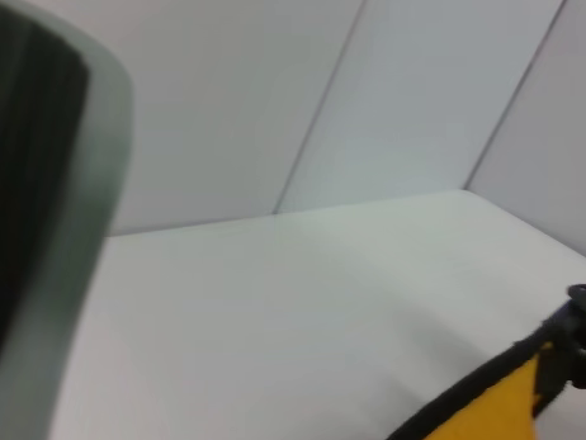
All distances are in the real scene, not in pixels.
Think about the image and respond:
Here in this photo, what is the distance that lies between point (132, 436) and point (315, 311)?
19.4cm

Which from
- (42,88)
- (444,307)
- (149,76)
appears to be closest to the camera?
(42,88)

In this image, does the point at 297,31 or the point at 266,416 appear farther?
the point at 297,31

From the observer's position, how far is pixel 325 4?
53.6cm

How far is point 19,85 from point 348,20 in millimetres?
406

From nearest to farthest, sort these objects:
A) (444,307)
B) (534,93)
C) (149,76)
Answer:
(149,76)
(444,307)
(534,93)

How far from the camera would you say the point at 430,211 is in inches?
31.60

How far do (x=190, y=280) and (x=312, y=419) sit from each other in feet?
0.407

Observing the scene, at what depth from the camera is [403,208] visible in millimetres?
773

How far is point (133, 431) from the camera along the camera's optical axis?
1.122ft

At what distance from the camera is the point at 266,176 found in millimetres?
594

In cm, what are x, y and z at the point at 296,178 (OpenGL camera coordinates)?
(0.3, 3.4, -62.8)

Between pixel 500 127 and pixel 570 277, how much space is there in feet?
0.664

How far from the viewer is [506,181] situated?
2.984ft

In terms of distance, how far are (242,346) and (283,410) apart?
0.051m

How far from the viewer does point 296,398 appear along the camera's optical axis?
413 mm

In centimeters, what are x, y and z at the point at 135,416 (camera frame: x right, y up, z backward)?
(-7.2, -8.9, -35.2)

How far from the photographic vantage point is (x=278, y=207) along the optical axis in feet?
2.065

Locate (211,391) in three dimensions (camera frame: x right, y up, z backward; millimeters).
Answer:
(-41, -86, -391)

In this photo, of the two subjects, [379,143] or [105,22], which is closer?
[105,22]

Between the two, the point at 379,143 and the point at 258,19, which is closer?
the point at 258,19

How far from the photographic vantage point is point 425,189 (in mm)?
845

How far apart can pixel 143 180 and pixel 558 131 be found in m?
0.557
